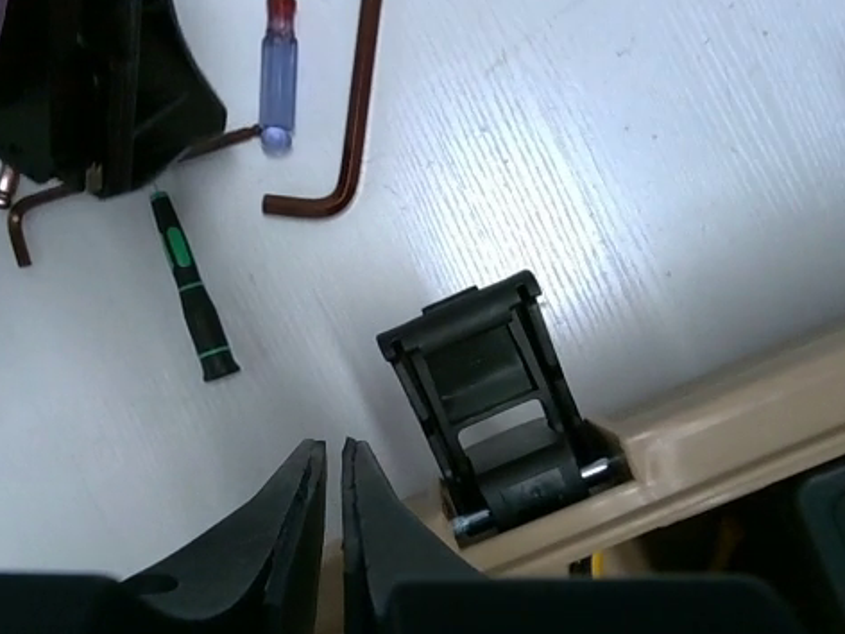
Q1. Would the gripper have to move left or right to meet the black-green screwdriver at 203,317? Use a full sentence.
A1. To grasp the black-green screwdriver at 203,317, the jaws have to slide left.

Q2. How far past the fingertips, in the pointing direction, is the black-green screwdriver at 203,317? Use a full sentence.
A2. Along the tool axis, the black-green screwdriver at 203,317 sits beyond the tool tip by 6.5 inches.

